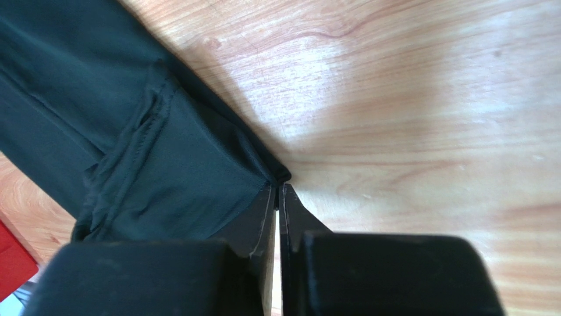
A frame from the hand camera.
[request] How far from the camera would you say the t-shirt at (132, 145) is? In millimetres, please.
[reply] Around 186 millimeters
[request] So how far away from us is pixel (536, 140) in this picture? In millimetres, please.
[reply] Around 100 millimeters
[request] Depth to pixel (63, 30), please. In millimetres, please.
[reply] Around 168 millimeters
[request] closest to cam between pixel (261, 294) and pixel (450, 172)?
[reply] Pixel (261, 294)
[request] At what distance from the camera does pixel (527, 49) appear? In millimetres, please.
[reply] Around 89 millimeters
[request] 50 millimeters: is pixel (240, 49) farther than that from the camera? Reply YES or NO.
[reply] YES
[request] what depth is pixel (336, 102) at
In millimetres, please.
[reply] Around 123 millimeters
